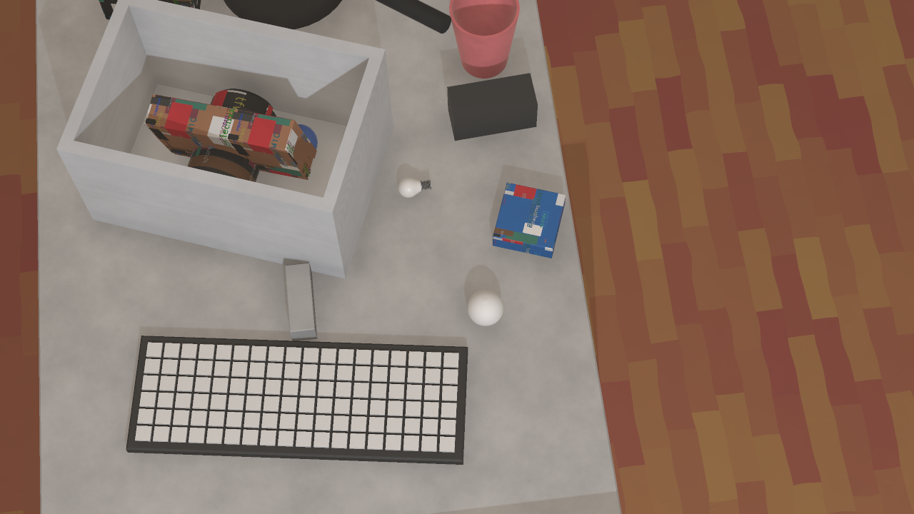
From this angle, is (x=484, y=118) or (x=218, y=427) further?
(x=484, y=118)

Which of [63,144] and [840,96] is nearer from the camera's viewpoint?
[63,144]

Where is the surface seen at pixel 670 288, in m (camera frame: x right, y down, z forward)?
(0.336, 0.050, 2.468)

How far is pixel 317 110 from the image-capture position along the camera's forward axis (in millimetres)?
1817

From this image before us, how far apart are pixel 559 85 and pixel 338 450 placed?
1122mm

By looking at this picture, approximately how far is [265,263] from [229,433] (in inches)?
8.16

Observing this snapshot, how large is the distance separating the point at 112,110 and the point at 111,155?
0.118 metres

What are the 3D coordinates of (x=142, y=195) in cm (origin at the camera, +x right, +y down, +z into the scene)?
(-33.8, -6.6, 168.9)

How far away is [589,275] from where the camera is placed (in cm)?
248.0

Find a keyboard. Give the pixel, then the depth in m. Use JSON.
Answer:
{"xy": [299, 400], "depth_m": 1.683}

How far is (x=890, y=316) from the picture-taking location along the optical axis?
2444 millimetres

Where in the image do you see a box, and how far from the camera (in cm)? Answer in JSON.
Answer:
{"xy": [231, 134], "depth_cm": 169.0}

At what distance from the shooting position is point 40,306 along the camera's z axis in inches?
68.81

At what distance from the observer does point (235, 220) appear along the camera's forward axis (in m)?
1.685

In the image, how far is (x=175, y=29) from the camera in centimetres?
173.1

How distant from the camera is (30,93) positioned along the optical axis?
2.632 metres

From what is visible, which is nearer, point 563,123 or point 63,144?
point 63,144

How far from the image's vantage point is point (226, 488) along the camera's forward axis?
1658mm

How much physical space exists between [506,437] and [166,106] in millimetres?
515
